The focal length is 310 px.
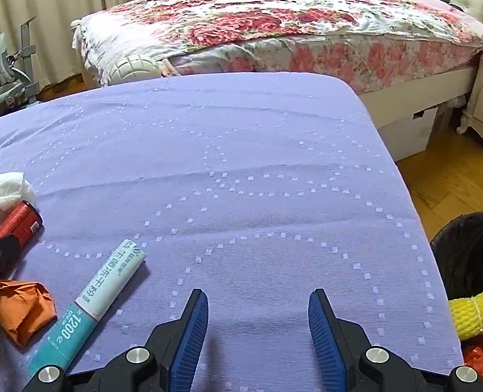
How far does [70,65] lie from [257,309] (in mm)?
2919

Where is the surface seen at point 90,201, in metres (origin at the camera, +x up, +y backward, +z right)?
(-0.002, -0.202, -0.109)

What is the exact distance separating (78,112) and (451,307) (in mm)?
467

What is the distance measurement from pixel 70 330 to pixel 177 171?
0.130m

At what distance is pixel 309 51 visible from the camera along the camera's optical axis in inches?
24.90

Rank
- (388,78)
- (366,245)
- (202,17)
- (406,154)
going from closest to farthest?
(366,245) < (202,17) < (388,78) < (406,154)

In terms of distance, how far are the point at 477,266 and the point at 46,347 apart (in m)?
0.404

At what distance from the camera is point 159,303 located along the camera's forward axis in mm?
140

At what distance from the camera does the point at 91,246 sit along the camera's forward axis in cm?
17.1

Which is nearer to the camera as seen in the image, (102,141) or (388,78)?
(102,141)

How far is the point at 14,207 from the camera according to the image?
6.81 inches

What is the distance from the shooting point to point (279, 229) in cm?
16.8

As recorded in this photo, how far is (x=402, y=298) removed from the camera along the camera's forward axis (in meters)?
0.128

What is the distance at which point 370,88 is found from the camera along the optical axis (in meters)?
0.819

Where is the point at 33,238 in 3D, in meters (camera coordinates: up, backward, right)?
(-0.026, -0.180, -0.149)

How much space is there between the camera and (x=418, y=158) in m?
1.229

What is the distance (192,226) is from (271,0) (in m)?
0.981

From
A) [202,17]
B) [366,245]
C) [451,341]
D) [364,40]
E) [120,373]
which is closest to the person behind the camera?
[120,373]

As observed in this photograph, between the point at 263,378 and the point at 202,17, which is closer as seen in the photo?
the point at 263,378

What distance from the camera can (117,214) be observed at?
0.621 ft

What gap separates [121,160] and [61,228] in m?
0.075

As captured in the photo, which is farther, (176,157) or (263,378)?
(176,157)

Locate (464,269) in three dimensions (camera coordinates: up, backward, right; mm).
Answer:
(-79, -273, 254)
